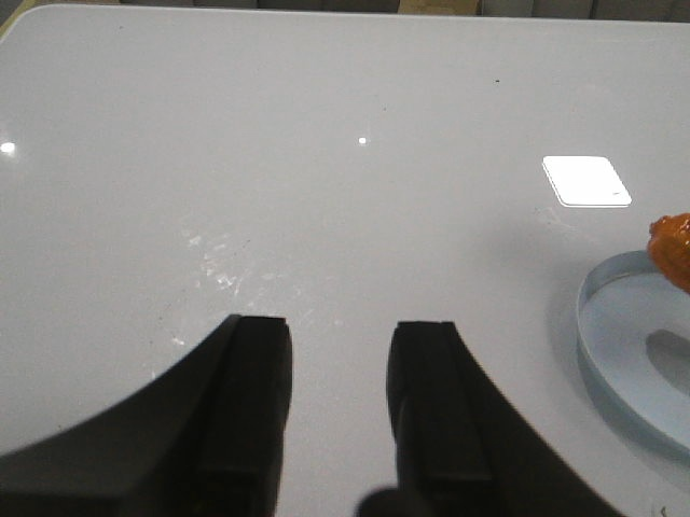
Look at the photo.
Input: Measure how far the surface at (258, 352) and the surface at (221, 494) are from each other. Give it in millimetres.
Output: About 31 mm
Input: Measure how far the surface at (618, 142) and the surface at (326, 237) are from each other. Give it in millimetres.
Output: About 360 mm
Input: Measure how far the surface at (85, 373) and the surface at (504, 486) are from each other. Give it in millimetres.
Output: About 367 mm
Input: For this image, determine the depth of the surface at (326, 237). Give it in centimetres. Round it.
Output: About 47 cm
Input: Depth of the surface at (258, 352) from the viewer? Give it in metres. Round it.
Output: About 0.10 m
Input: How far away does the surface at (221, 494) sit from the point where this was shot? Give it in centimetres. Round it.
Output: About 7 cm
